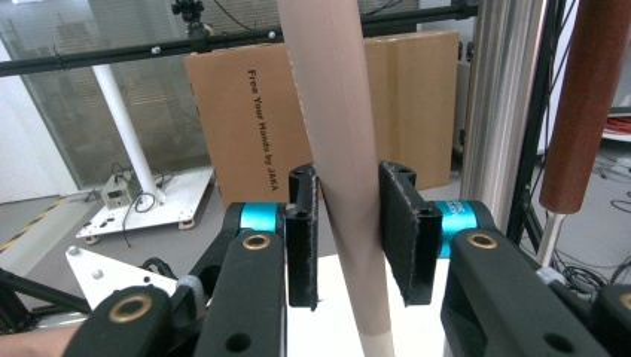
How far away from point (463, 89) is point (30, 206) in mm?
3269

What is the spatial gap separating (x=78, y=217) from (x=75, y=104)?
83.7 centimetres

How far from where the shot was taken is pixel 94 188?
2613 millimetres

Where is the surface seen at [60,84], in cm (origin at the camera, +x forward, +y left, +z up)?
(228.8, 182.2, 66.6)

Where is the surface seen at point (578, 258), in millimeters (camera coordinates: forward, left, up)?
(1381, -1128, -348)

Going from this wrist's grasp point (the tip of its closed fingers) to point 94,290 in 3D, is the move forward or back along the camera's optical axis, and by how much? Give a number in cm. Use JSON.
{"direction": "forward", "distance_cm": 12.5}

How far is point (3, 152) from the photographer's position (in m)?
2.434

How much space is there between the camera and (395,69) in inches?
66.88

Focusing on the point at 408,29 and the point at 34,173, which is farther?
the point at 34,173

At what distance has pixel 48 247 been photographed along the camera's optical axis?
192.5 cm

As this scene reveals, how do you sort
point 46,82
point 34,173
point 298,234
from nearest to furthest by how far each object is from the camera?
1. point 298,234
2. point 46,82
3. point 34,173

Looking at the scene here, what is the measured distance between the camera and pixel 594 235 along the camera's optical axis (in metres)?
1.483

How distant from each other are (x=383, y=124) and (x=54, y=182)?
2.623 metres

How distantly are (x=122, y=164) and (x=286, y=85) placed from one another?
1632mm

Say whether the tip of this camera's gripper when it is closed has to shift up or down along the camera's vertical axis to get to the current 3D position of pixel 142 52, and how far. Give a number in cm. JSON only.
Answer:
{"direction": "up", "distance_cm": 37.1}

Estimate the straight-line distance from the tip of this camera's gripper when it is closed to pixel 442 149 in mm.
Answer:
2001

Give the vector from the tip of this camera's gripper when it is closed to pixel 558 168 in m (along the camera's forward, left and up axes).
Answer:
(0.054, -0.117, 0.011)

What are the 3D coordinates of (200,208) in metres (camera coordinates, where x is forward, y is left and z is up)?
(2.100, 0.751, -0.206)

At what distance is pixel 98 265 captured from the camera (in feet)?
0.803

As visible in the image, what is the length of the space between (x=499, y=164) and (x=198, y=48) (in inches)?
39.47

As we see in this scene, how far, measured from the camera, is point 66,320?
1.355m

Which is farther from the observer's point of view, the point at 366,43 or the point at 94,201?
the point at 94,201

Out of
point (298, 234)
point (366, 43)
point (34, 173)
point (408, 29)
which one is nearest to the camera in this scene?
point (298, 234)

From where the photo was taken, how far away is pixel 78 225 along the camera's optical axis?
6.961 ft

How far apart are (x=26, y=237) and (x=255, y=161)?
1598 mm

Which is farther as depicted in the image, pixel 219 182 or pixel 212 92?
pixel 219 182

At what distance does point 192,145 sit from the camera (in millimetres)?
2624
